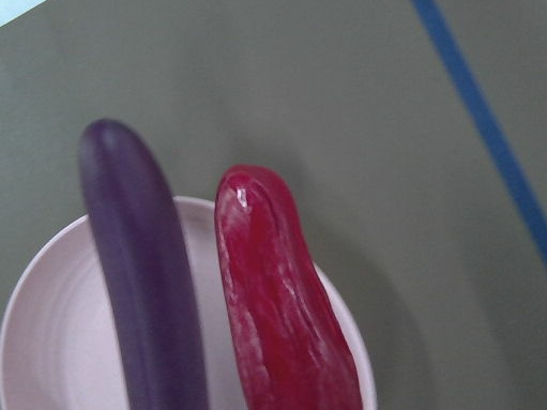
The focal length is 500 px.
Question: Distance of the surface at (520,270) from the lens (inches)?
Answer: roughly 9.5 in

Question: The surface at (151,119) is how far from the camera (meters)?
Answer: roughly 0.276 m

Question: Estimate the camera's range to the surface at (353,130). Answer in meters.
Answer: roughly 0.255 m

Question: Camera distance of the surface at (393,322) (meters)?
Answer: roughly 0.254 m

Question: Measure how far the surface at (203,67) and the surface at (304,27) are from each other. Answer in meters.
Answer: roughly 0.058 m

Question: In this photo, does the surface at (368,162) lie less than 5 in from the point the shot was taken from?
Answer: no

